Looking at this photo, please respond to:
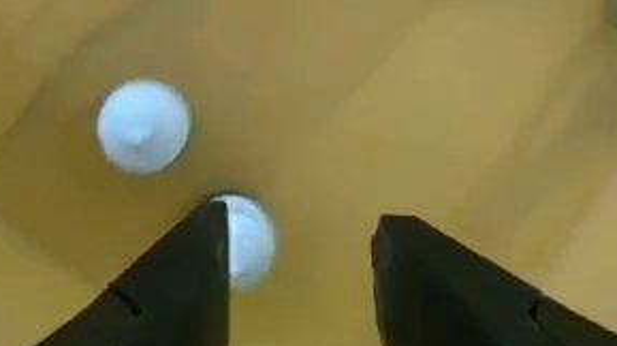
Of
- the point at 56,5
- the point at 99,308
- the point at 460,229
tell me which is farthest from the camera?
the point at 460,229

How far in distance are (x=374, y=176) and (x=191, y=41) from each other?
0.186 ft

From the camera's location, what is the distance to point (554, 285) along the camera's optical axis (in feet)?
0.610

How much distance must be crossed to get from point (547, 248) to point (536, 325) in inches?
4.71

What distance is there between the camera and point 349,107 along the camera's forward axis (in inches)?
6.87

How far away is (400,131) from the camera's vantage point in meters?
0.177

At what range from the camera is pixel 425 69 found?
17.7 centimetres

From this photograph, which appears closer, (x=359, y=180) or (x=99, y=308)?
(x=99, y=308)

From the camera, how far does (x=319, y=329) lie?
17.6 cm

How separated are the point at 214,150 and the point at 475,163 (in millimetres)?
66

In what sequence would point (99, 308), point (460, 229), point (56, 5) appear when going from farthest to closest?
point (460, 229), point (56, 5), point (99, 308)

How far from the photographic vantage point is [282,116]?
0.564 ft

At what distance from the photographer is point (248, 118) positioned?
0.170 meters

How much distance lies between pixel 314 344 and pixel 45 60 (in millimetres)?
96

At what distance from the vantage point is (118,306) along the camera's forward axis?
7.0 cm

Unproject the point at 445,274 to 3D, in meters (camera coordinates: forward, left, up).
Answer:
(0.083, -0.016, -0.012)

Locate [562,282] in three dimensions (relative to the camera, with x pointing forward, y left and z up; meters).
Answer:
(0.186, -0.065, -0.028)

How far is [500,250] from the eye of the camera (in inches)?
7.21

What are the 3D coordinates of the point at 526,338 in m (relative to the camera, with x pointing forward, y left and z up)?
(0.069, -0.020, -0.016)

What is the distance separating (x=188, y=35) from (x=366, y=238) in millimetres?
67

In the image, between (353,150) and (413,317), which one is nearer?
(413,317)

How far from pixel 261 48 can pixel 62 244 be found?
2.68 inches
